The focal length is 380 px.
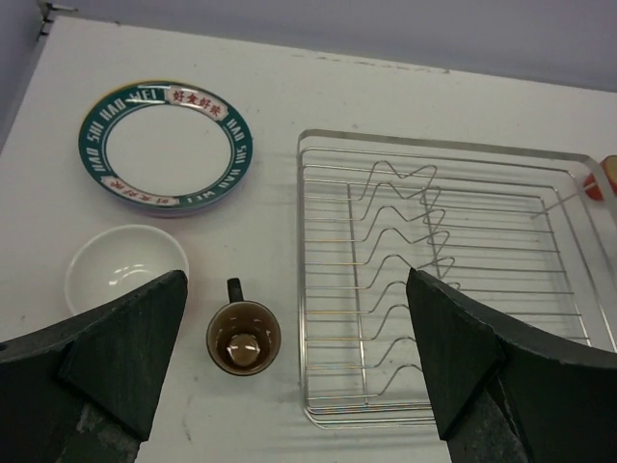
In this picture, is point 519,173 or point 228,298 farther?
point 519,173

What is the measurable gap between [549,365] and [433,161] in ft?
1.842

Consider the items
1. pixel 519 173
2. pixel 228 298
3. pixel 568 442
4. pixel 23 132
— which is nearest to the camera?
pixel 568 442

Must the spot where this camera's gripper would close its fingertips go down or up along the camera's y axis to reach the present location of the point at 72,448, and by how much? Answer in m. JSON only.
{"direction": "down", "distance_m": 0.021}

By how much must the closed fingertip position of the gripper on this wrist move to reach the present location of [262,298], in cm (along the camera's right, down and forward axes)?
(-5.4, 5.2, 29.9)

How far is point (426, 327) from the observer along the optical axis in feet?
0.411

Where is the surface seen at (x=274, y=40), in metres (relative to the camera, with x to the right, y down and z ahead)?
(-0.071, -0.339, 0.655)

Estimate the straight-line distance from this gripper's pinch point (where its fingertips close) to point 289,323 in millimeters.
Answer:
303

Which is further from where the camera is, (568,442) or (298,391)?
(298,391)

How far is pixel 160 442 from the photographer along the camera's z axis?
0.368 m

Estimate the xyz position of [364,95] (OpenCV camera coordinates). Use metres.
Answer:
(0.083, -0.231, 0.622)

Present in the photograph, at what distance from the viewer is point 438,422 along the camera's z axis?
0.377 ft

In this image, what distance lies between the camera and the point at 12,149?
0.471 meters

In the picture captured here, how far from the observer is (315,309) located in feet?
1.486

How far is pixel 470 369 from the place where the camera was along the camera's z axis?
9.0 cm

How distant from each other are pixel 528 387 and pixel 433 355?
54 millimetres

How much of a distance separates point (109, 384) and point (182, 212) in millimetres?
373

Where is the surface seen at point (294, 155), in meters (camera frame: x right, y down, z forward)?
(-0.029, -0.114, 0.544)

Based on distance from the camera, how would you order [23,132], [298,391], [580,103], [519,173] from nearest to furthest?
[298,391] < [23,132] < [519,173] < [580,103]

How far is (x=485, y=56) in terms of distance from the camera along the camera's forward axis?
0.704 m

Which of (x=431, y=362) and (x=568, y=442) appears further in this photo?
(x=431, y=362)

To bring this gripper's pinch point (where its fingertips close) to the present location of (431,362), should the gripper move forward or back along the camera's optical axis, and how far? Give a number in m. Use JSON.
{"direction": "back", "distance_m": 0.028}

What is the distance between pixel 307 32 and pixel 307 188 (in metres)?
0.315

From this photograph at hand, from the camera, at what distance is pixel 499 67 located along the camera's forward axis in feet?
2.384

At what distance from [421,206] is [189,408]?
393 millimetres

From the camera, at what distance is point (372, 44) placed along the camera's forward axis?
67.6 centimetres

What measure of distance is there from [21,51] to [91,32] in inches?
4.01
